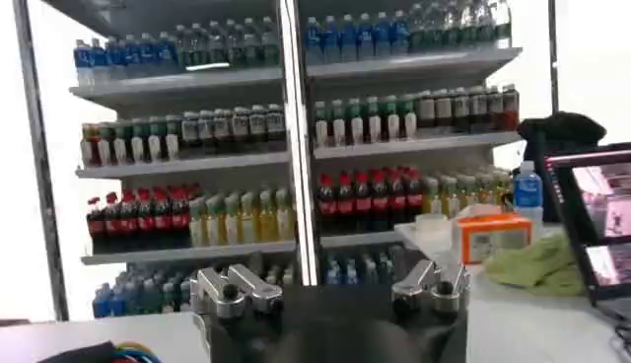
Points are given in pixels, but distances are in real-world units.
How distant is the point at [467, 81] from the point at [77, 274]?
6.5 feet
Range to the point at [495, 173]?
4.5 feet
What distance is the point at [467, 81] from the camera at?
5.3 feet
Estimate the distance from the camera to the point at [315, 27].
4.3 feet
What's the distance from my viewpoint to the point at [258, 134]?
4.4 feet
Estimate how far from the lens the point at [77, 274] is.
4.4 feet
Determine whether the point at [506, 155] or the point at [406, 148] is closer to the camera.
The point at [406, 148]
